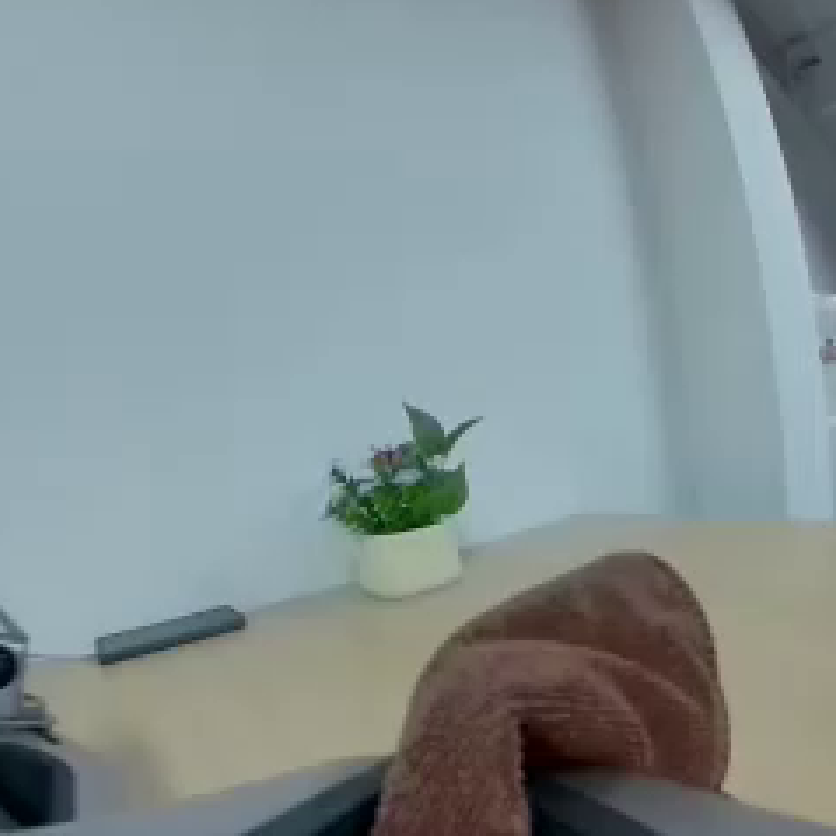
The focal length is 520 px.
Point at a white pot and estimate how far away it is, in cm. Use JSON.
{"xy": [407, 561], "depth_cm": 61.6}
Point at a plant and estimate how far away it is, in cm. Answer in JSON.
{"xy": [400, 473], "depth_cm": 60.5}
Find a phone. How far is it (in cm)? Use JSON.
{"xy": [169, 631], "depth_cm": 53.2}
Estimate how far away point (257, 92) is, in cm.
64.4
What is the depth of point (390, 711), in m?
0.35
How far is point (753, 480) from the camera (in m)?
1.24
